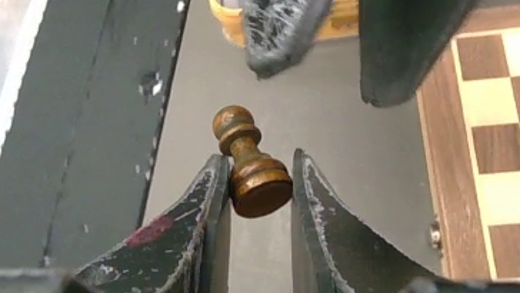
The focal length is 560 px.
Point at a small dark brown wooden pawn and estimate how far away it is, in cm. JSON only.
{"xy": [260, 182], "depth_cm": 12.6}
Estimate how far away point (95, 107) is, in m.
0.41
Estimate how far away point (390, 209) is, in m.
0.36
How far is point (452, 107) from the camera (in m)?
0.36
